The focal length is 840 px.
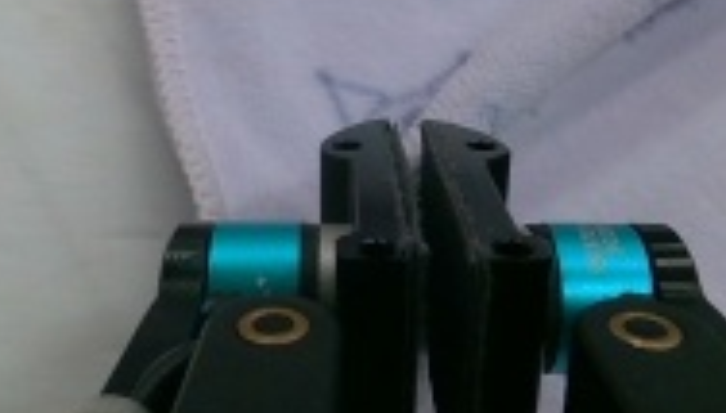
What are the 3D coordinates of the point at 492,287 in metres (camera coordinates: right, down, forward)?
(0.011, 0.007, 0.076)

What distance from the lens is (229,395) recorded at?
6.2 cm

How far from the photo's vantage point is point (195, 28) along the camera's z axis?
0.388 feet

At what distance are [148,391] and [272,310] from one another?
1.2 cm

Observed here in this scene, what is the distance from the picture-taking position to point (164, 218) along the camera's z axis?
4.37 inches

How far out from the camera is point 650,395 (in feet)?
0.21

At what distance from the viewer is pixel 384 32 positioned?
0.427ft

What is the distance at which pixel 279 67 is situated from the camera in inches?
4.68

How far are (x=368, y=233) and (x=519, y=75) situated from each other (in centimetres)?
5.9

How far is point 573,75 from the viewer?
144 mm

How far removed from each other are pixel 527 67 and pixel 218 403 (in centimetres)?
8.6

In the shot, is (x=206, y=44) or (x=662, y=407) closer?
(x=662, y=407)

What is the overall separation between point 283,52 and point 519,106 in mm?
37

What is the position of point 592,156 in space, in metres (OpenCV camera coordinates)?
(0.036, -0.008, 0.135)

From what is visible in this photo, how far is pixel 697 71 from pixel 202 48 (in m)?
0.10

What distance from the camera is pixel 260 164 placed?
10.7 cm

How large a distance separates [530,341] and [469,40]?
0.226ft

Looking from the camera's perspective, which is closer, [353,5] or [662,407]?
[662,407]

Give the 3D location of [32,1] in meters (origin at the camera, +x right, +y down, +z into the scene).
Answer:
(-0.054, -0.034, 0.133)

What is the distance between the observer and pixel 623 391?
0.07m
